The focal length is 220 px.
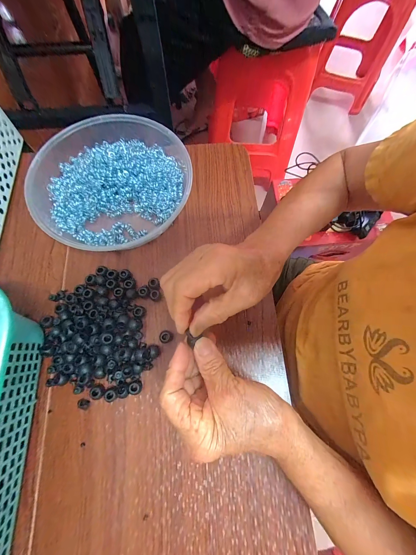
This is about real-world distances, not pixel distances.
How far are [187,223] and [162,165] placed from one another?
9.8 cm

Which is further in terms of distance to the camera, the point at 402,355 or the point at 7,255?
the point at 7,255

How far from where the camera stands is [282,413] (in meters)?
0.17

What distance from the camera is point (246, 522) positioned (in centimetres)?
22.3

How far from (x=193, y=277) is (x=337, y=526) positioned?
0.23 metres

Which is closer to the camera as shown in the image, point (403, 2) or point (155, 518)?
point (155, 518)

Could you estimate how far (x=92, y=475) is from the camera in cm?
23.3

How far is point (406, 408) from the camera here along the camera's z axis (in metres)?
0.16

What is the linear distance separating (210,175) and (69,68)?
324 millimetres

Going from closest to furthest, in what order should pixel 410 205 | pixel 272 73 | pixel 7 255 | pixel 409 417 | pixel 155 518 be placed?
pixel 409 417 → pixel 410 205 → pixel 155 518 → pixel 7 255 → pixel 272 73

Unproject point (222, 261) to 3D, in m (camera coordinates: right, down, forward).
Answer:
(0.011, -0.013, 0.165)

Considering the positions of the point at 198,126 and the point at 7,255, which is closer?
the point at 7,255

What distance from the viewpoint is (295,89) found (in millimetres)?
728

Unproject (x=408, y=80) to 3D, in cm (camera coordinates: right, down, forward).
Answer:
(88.3, -86.6, 95.0)

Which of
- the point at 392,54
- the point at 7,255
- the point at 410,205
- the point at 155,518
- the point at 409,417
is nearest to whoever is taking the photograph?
the point at 409,417

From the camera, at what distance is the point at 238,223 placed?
32.7 cm

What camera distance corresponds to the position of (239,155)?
37.0 centimetres

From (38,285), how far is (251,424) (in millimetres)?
315

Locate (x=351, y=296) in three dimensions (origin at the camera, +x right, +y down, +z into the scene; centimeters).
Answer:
(15.0, 2.0, 22.6)

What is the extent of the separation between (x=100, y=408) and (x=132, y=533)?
121 mm

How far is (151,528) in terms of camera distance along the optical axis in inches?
8.70

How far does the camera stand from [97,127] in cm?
34.2

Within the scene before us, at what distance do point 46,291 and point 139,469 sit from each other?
0.811 feet
